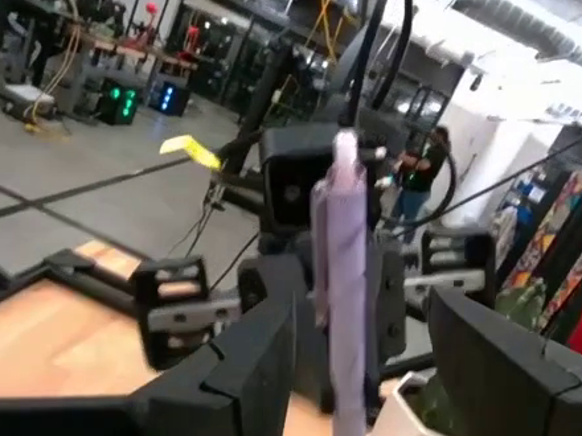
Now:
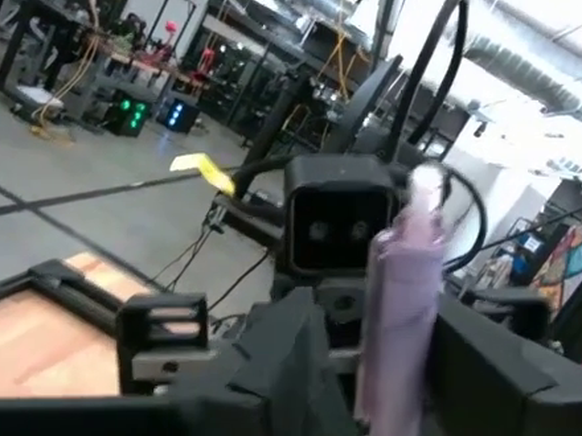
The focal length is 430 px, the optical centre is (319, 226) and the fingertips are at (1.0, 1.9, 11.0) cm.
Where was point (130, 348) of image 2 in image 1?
[144, 304]
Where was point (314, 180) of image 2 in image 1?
[284, 149]
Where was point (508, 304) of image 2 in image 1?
[461, 239]
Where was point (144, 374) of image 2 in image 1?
[159, 325]
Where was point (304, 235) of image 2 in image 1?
[280, 198]
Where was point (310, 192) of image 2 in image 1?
[281, 160]
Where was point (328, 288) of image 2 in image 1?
[304, 241]
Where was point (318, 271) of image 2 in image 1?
[295, 228]
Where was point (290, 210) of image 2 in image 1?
[265, 178]
